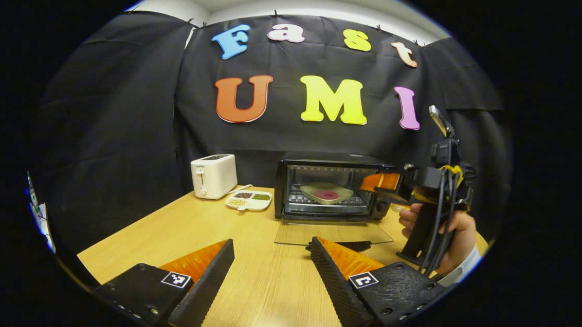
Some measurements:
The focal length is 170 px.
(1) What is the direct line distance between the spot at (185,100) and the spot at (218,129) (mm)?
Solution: roughly 283 mm
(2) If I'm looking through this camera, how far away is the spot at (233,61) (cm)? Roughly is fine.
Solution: roughly 72 cm
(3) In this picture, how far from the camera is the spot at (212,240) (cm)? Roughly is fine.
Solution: roughly 32 cm
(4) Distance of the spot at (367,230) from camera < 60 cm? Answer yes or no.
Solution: yes
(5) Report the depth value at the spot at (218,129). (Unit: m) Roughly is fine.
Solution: roughly 0.78 m
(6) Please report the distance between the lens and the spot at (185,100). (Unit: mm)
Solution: roughly 693 mm
